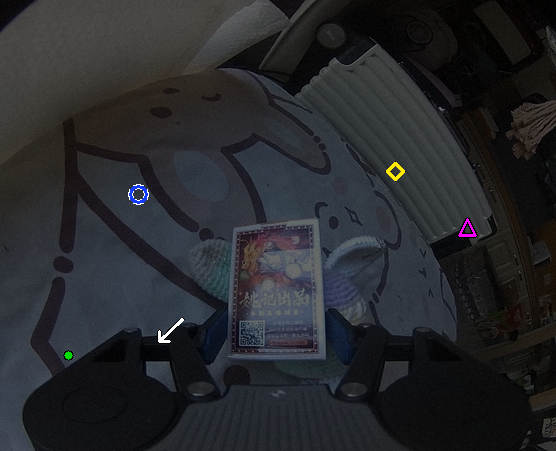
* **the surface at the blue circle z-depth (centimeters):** 17
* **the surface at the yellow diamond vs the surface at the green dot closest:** surface at the green dot
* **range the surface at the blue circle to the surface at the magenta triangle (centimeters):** 56
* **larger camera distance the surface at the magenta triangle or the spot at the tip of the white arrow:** surface at the magenta triangle
